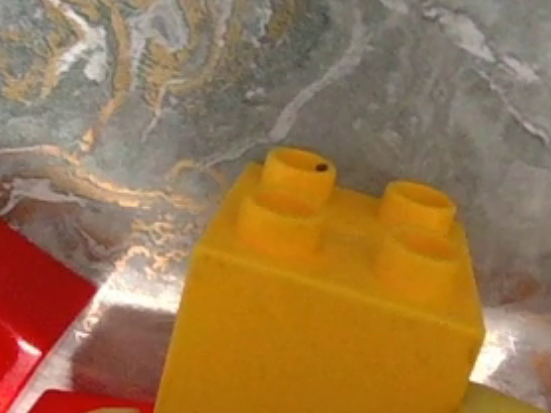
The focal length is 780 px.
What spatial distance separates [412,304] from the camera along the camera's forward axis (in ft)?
0.271

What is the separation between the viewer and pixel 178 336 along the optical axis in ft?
0.282

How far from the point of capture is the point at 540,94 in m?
0.102

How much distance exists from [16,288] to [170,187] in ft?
0.084

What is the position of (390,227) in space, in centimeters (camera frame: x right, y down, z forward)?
(1.4, 0.2, 9.8)

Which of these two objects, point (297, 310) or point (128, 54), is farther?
point (128, 54)

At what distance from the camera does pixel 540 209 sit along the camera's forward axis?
0.351 feet

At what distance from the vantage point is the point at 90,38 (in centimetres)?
10.8

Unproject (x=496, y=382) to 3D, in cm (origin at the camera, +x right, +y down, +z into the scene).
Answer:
(3.3, 2.6, 11.7)

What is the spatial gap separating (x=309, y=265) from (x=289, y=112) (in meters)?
0.031

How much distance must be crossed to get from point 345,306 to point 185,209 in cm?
4.0

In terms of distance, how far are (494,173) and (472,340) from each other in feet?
0.105

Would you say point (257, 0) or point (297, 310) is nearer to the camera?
point (297, 310)

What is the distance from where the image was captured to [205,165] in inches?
4.42

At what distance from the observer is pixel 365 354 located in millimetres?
83

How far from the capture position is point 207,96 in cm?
10.9

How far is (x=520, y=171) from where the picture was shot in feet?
0.347

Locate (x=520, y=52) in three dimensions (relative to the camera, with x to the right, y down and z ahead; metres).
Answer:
(0.032, -0.020, 0.100)

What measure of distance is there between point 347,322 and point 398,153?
33 millimetres

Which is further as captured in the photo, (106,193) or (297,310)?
(106,193)
